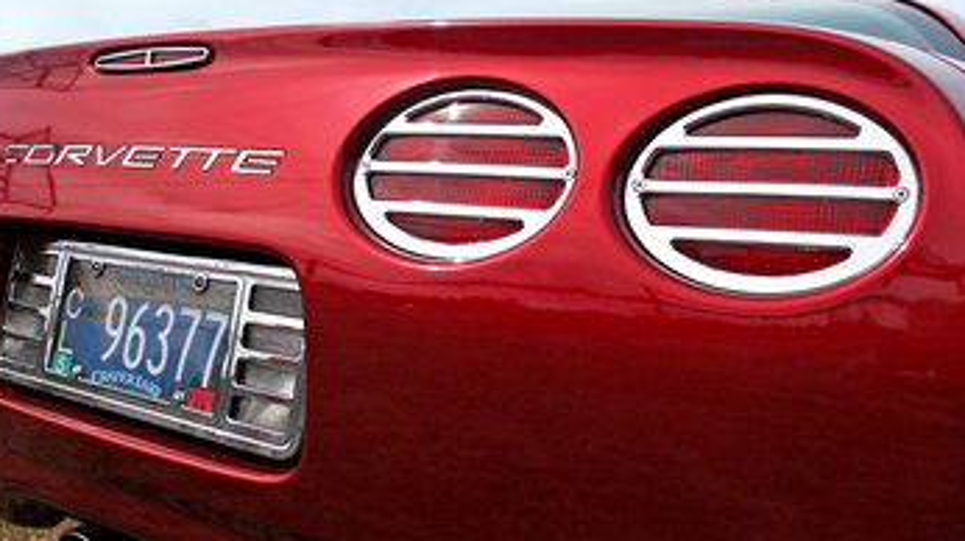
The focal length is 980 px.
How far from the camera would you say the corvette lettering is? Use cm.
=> 107.8 cm
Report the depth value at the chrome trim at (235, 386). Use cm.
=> 102.9 cm
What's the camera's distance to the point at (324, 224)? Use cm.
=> 93.3 cm
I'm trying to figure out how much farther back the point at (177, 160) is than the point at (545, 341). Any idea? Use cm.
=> 23.6 cm
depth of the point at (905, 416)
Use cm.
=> 71.4 cm
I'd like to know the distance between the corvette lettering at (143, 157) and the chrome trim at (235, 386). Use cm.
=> 27.1 cm
